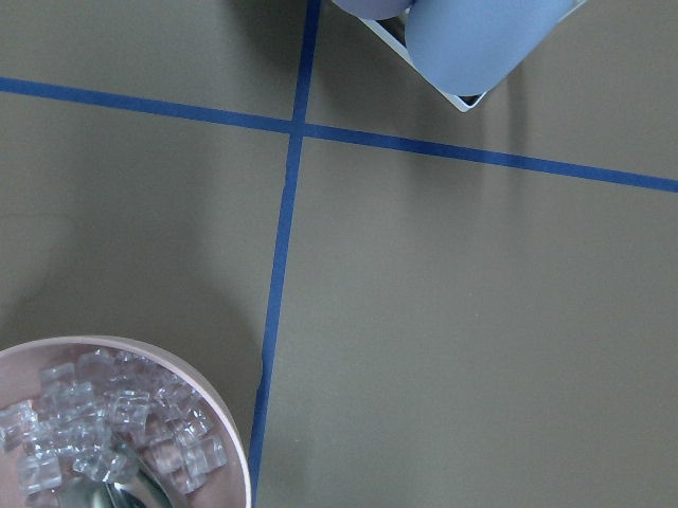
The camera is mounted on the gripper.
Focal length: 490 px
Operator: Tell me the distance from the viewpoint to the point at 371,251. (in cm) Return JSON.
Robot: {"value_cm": 38.9}
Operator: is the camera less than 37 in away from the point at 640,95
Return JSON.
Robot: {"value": true}
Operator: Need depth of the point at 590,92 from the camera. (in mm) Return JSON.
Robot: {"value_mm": 397}
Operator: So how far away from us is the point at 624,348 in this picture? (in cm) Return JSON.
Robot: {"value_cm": 41.5}
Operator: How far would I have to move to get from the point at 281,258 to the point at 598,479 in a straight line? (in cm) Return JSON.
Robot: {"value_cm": 33.1}
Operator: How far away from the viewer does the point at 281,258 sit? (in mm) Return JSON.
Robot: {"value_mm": 382}
